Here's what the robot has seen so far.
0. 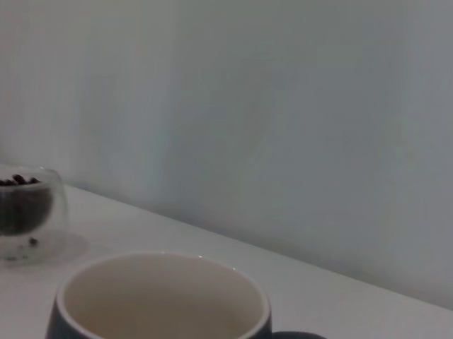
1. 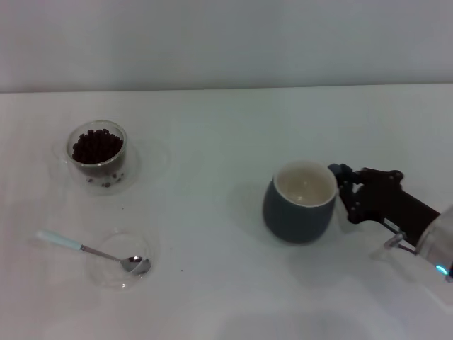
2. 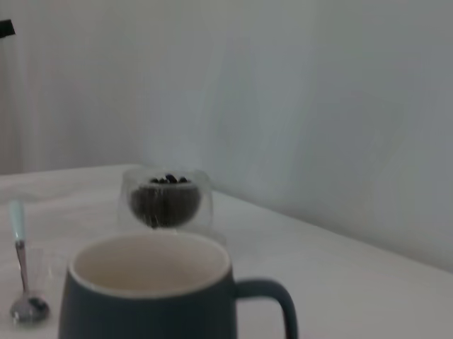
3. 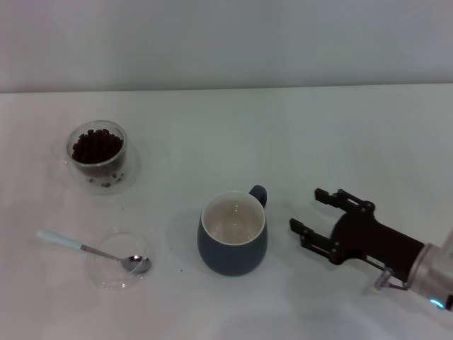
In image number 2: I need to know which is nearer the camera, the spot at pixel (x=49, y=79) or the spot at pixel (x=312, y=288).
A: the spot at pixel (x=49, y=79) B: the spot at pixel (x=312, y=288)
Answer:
B
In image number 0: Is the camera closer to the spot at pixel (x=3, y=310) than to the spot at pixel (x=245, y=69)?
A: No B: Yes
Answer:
B
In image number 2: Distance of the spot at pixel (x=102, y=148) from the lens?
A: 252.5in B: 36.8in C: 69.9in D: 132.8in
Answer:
B
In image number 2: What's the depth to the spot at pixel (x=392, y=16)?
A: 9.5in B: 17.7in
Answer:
B
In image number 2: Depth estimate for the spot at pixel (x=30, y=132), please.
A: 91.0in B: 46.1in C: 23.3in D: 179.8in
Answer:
B
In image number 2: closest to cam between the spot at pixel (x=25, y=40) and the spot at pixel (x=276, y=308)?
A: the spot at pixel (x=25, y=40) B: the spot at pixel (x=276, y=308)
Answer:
B
